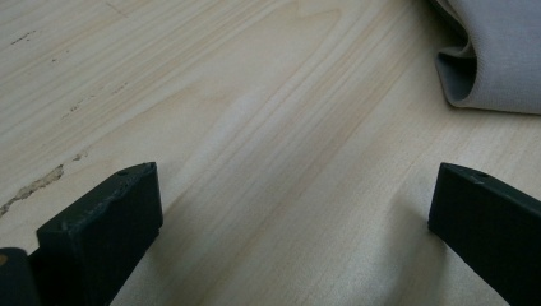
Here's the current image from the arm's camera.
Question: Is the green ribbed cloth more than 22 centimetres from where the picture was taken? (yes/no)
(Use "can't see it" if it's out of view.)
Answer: can't see it

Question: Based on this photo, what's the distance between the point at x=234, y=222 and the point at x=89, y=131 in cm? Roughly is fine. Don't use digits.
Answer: seven centimetres

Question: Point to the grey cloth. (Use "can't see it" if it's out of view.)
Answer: x=491, y=58

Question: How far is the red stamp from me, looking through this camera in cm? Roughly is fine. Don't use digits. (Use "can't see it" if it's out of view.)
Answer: can't see it

